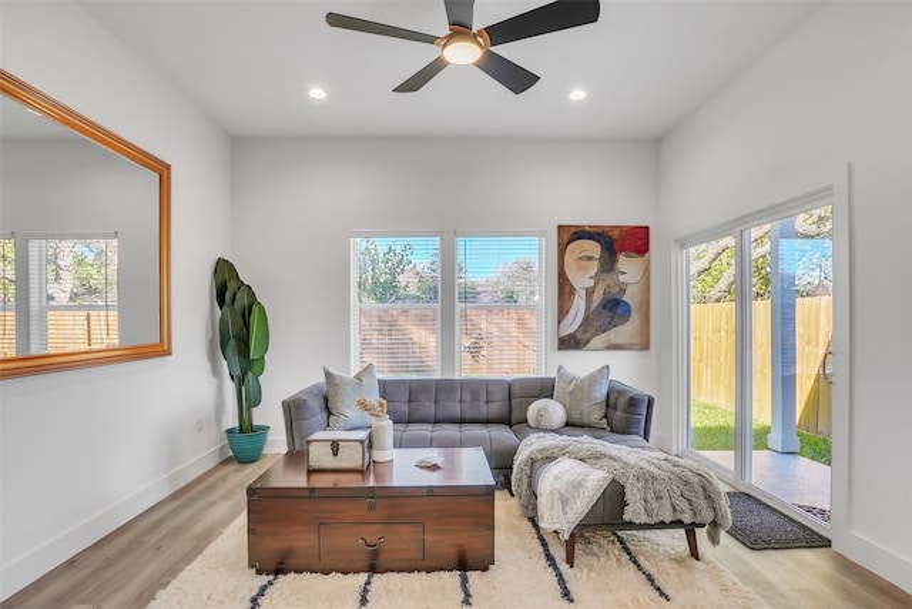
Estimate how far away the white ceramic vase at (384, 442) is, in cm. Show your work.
Endpoints: (382, 417), (382, 463)
Actual span ≈ 24.9 cm
Apparent span = 463 − 417 = 46 px
Focal length ≈ 490 px
Distance = focal length × actual span / apparent span = 490 × 24.9 / 46 = 265.2 cm
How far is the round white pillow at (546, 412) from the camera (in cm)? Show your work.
Endpoints: (525, 414), (566, 414)
Actual span ≈ 30.5 cm
Apparent span = 566 − 525 = 41 px
Distance = focal length × actual span / apparent span = 490 × 30.5 / 41 = 364.5 cm
